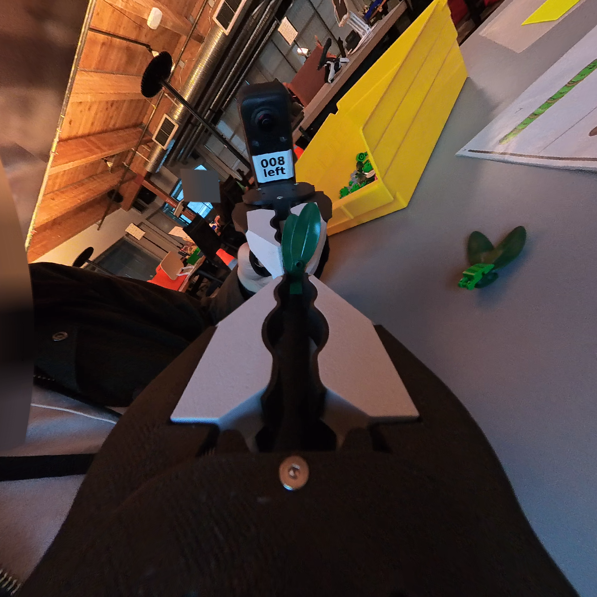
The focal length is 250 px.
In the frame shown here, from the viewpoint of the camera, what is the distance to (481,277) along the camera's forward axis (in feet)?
0.524

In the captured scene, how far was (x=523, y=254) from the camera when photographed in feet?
0.524

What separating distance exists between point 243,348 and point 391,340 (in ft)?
0.169

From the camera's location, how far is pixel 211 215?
3526mm

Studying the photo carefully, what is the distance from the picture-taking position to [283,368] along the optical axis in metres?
0.251

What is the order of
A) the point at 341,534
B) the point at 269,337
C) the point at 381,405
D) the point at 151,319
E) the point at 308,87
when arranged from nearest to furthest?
the point at 341,534 → the point at 381,405 → the point at 269,337 → the point at 151,319 → the point at 308,87

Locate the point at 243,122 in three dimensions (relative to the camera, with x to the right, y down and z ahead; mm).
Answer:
(-47, -153, 218)

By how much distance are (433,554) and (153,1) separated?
571.4 cm

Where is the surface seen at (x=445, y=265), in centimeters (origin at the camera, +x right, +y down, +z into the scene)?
(11.8, -2.7, 20.2)

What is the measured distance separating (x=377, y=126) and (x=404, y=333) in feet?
0.676

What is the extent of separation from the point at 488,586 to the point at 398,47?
0.557 m

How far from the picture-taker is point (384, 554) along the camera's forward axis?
0.040 meters

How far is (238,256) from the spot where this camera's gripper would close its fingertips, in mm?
146

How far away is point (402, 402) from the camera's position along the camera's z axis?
68 mm

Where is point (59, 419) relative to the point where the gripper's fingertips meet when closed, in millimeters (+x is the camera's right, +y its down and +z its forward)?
(-209, 120, 67)

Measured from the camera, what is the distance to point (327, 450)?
18.5cm

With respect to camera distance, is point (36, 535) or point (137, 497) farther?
point (36, 535)

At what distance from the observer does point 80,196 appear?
4.738m

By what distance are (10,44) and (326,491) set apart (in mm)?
4001

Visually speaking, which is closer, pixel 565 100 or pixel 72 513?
pixel 72 513

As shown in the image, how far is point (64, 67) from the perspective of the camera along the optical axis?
8.613 ft

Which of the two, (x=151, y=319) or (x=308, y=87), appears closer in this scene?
(x=151, y=319)

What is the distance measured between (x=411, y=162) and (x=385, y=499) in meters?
0.330

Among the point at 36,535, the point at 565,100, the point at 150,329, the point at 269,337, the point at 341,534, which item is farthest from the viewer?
the point at 150,329

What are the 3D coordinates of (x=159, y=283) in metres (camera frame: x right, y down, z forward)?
(-1.557, -0.166, 2.816)

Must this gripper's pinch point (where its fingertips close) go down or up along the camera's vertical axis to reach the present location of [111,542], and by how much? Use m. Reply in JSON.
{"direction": "down", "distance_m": 0.054}

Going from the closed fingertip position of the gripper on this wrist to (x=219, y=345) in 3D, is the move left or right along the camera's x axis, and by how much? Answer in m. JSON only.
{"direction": "left", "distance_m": 0.025}
